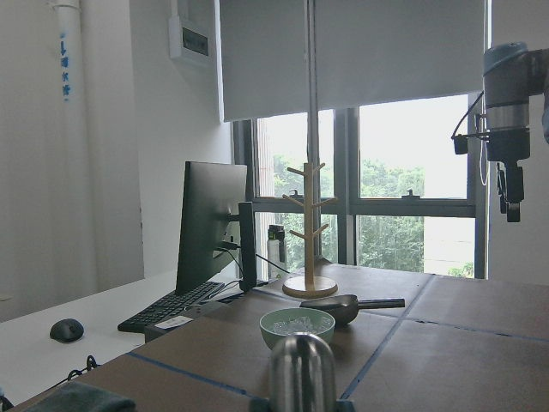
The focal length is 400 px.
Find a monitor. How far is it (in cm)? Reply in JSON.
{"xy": [216, 215], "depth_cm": 110.6}
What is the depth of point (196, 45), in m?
2.717
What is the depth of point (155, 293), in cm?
141.9
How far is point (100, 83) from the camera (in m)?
2.363
